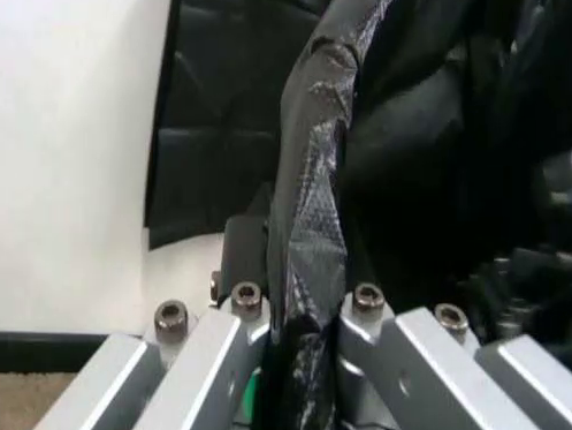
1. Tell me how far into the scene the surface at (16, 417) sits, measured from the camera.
0.444m
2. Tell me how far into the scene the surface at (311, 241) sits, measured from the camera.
0.099m
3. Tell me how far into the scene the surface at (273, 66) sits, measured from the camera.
0.421m
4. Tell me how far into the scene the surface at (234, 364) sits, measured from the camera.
0.080m
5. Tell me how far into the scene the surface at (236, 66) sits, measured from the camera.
0.400m
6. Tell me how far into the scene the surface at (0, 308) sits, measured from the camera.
0.445m
